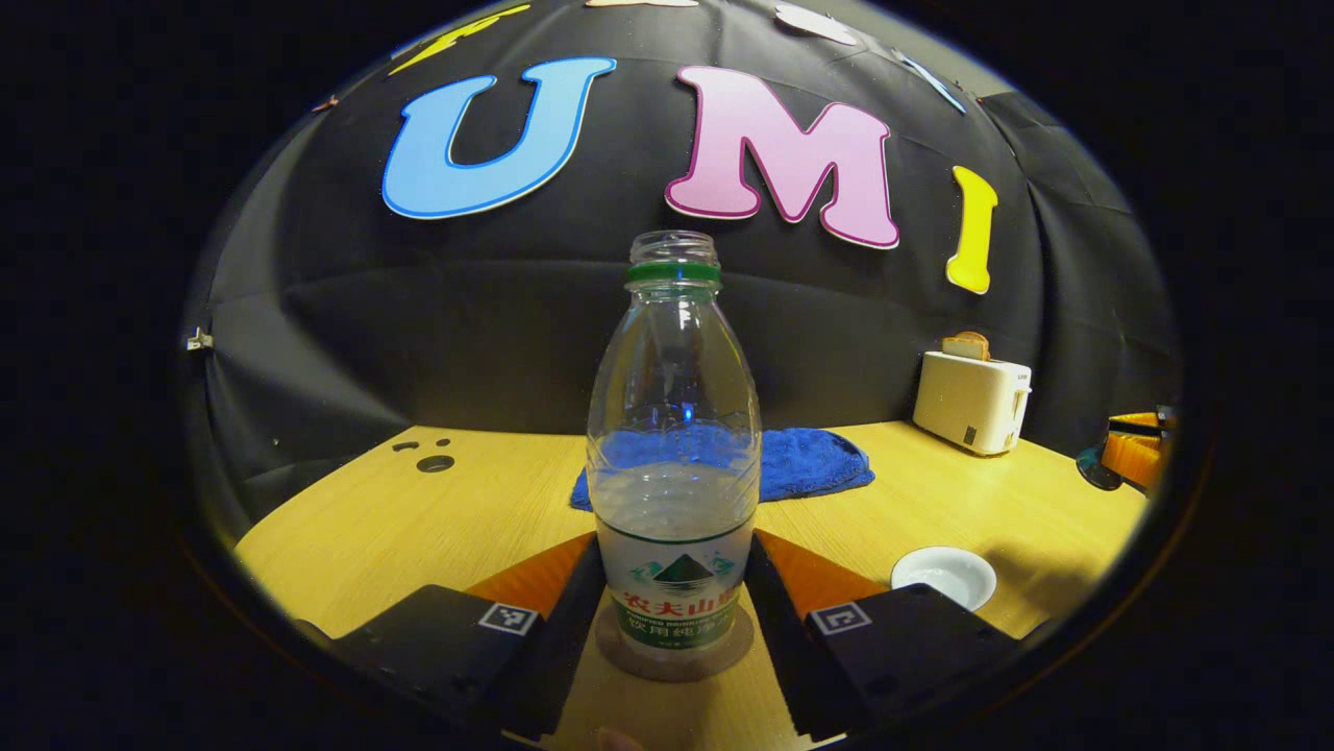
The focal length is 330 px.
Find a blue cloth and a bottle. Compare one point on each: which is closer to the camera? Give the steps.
Blue cloth: at (813, 462), depth: about 34.5 cm
Bottle: at (673, 410), depth: about 9.3 cm
Depths: 9.3 < 34.5
Closer to the camera: bottle
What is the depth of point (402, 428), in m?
0.437
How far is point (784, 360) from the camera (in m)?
0.425
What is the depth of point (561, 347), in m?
0.391
